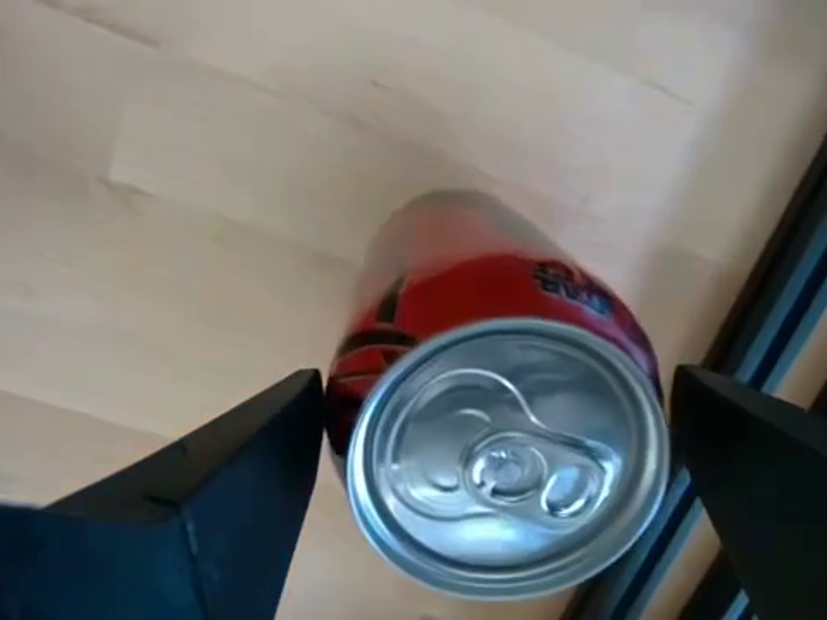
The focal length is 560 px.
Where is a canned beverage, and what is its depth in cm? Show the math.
Position in the image: (498, 436)
Endpoints: (373, 545), (596, 280)
Apparent size = sqrt((596 - 373)^2 + (545 - 280)^2) = 346 px
Actual size: about 6.1 cm
Distance = focal length * actual size / apparent size = 560 * 6.1 / 346 = 9.9 cm
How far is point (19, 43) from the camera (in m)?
0.175
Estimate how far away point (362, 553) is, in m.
0.242
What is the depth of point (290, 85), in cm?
18.3
